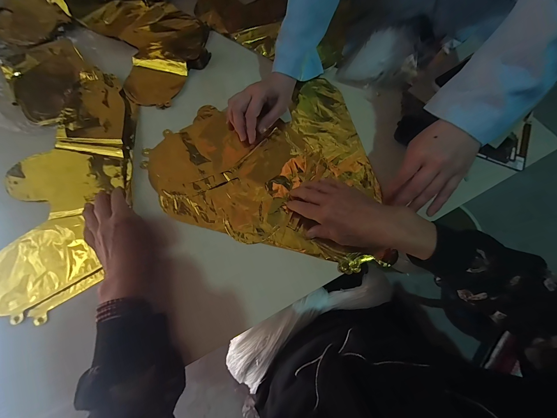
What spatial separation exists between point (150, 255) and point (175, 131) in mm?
239

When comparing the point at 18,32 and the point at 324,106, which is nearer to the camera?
the point at 324,106

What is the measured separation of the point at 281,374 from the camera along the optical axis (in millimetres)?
410

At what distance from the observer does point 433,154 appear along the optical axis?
0.320 meters

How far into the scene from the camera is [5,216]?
43.6 cm

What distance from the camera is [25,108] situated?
47.7 centimetres

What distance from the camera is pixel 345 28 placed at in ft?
1.707

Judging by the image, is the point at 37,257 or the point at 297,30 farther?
the point at 297,30

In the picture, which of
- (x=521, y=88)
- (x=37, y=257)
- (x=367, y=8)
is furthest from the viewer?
(x=367, y=8)

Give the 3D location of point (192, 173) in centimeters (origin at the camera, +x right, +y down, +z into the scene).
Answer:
(-15.4, -6.5, 43.4)

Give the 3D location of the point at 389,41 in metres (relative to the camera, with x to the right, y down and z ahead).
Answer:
(0.201, -0.305, 0.440)

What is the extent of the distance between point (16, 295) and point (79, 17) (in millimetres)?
607

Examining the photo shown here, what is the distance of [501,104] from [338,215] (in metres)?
0.242

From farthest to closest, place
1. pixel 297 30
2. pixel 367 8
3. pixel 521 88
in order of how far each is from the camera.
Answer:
1. pixel 367 8
2. pixel 297 30
3. pixel 521 88

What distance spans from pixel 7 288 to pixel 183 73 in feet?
1.530

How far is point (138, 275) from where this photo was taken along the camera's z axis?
339 mm

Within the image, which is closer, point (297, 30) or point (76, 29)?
point (297, 30)

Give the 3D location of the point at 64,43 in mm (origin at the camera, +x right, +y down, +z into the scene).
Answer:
(-466, -361, 530)

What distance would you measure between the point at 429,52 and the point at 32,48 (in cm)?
80.6

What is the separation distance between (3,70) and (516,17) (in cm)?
87.0

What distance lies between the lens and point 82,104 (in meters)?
0.477

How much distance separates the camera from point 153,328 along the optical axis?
326 millimetres

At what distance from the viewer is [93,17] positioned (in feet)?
1.853
